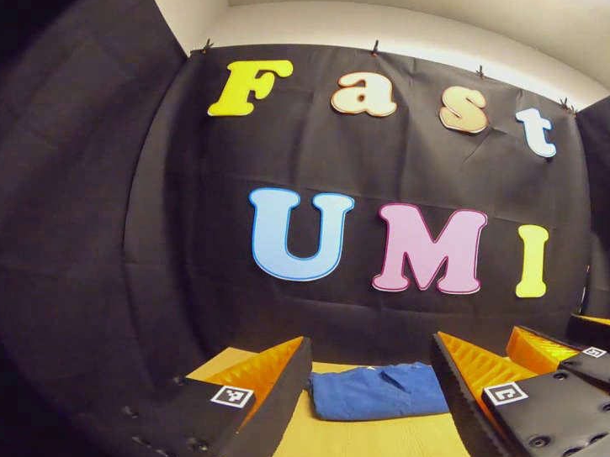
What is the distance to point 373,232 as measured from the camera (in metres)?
0.692

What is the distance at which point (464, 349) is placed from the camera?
0.323 ft

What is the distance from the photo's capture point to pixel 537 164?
0.606m

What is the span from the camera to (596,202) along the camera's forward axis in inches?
18.22

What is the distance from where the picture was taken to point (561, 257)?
0.542 metres

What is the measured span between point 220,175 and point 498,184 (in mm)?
831

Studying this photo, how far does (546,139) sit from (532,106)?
0.556 ft

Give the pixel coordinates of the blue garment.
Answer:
(378, 391)

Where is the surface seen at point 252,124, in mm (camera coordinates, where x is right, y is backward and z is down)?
(-172, -756, -351)

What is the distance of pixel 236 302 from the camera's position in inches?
29.35

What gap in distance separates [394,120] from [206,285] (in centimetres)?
78.0

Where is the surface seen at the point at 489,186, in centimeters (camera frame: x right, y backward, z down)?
(52.9, -64.1, -14.0)

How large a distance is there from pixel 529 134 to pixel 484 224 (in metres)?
0.431

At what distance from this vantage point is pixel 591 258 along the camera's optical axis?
46.1 centimetres

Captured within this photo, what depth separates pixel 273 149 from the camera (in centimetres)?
74.4
